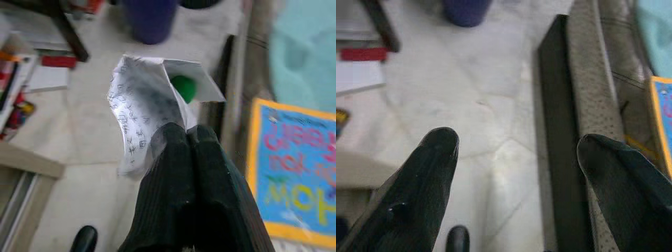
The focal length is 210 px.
the crumpled white printed paper scrap at (144, 105) distance from lens ... 13 centimetres
the spot at (296, 154) depth ... 30 centimetres
distance from camera to the spot at (205, 150) ... 7 centimetres
depth to the spot at (234, 104) ... 43 centimetres
